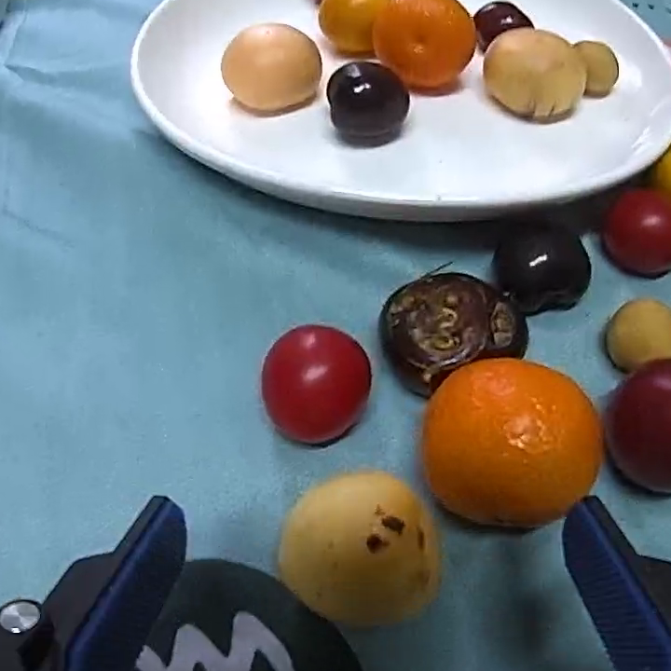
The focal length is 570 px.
Which side edge, left or right, could the white oval plate located at [467, 168] reach only after the longer sideways trip? Return JSON.
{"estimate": "left"}
Suppose the photo is turned upside down. Does the yellow pear-like fruit located at [360, 547] end up nearer the top than the orange located at [512, 443]? Return JSON.
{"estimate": "yes"}
Moving sideways at a steady speed, the white oval plate located at [467, 168] would exit the picture slowest by heading which way, left or right? Return JSON.
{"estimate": "left"}
